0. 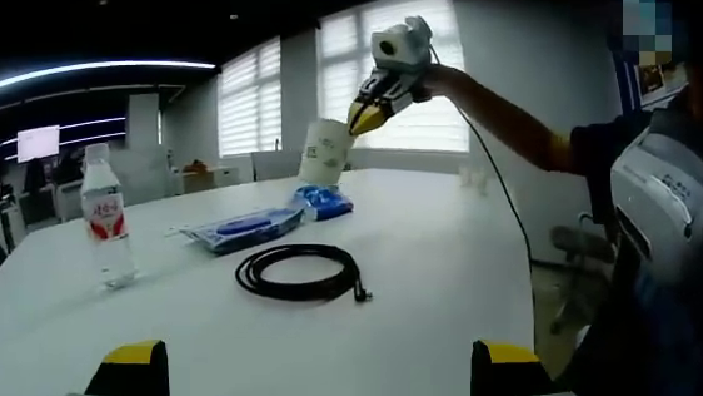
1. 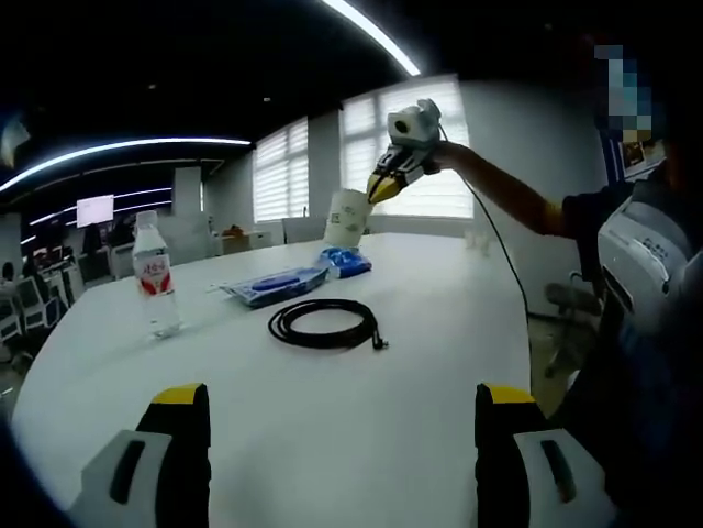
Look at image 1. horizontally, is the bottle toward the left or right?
left
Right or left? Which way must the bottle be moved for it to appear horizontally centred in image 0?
right
